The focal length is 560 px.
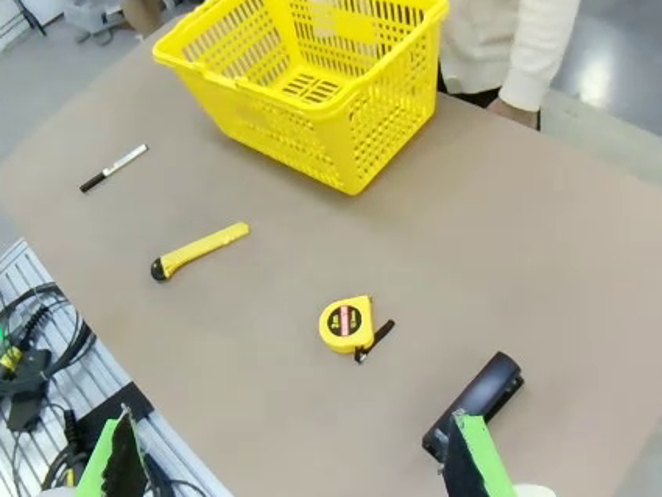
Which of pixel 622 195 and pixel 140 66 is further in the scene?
pixel 140 66

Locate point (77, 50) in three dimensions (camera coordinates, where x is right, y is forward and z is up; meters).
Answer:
(-1.615, 3.240, 1.287)

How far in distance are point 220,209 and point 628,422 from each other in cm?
58.7

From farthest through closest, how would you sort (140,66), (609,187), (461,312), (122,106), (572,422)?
(140,66)
(122,106)
(609,187)
(461,312)
(572,422)

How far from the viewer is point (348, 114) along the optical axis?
1.994ft

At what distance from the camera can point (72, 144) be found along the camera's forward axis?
0.996 m

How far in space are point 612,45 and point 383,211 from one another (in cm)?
202.5

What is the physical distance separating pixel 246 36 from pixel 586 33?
6.500 feet

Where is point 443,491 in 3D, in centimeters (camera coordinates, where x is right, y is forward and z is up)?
(11.0, 50.1, -23.1)

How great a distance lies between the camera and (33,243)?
85.5 cm

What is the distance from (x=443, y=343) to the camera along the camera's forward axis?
592mm

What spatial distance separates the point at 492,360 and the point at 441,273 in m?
0.149

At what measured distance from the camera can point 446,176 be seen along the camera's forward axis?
0.724 meters

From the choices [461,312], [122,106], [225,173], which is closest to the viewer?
[461,312]

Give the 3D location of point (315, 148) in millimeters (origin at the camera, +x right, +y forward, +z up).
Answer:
(-18, 667, 118)

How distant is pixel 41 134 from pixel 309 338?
2.578 ft

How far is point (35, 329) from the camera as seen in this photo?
3.073ft

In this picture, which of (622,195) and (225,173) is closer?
(622,195)

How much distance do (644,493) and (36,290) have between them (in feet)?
4.858

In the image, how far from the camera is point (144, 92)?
3.386ft

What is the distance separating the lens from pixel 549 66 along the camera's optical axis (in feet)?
2.373

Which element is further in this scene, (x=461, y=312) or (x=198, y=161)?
(x=198, y=161)

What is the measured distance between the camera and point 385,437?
0.548m
